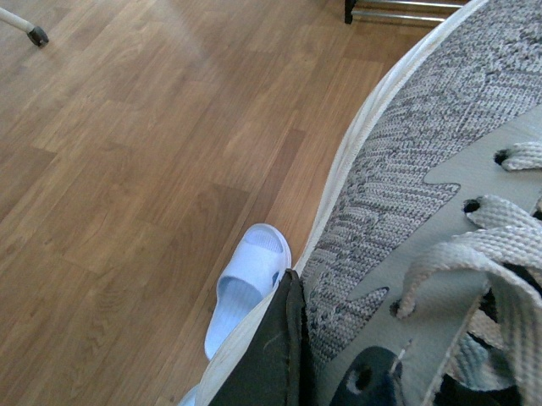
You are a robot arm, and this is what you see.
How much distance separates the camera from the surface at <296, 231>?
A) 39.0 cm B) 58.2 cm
B
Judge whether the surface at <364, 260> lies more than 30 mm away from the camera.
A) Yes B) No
A
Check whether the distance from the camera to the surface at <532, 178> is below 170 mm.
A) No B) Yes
B
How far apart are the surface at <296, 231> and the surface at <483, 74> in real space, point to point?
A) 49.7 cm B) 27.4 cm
A
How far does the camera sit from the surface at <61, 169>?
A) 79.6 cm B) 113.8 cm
A
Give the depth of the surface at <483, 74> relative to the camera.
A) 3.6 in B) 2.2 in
A
